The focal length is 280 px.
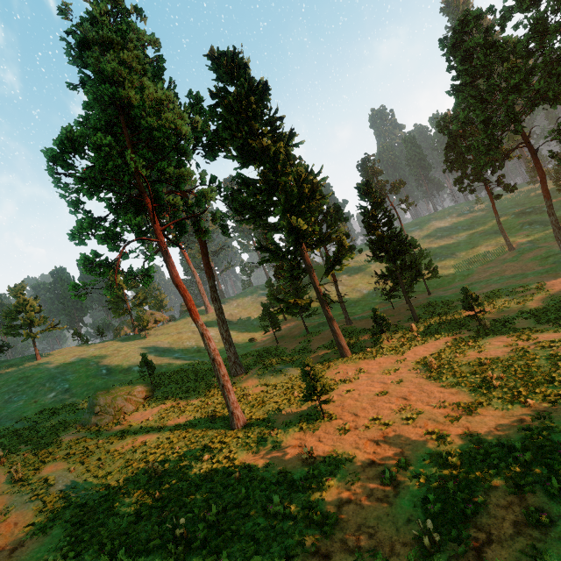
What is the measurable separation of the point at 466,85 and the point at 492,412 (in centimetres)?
3551

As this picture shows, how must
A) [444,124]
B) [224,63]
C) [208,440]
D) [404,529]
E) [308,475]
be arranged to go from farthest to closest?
[444,124]
[224,63]
[208,440]
[308,475]
[404,529]

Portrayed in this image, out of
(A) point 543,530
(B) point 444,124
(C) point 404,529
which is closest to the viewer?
(A) point 543,530

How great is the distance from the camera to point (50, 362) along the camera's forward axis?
41875 millimetres

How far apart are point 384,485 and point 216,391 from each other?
1845 centimetres

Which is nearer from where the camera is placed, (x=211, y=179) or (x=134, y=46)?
(x=134, y=46)

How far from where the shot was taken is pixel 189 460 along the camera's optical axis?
1517 centimetres

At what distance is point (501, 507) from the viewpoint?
8.17 metres

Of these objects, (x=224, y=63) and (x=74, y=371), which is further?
(x=74, y=371)

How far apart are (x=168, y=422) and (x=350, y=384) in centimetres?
1378

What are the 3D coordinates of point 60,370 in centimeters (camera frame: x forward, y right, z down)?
(3819, -3001, 1223)

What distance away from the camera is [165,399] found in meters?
26.4

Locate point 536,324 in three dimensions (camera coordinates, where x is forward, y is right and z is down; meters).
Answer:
(20.67, 18.90, 3.26)

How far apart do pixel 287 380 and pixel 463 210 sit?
73134mm

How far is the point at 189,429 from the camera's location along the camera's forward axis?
18625 mm

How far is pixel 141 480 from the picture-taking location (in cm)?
1400

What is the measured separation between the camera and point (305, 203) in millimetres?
23859

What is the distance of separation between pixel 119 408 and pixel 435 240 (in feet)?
222

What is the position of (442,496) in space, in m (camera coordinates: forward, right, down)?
(9.16, 5.28, 7.05)

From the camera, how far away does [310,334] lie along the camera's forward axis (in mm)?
38062

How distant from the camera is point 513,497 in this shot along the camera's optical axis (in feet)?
27.4

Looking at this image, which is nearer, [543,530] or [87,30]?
[543,530]

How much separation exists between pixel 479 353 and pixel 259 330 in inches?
1542
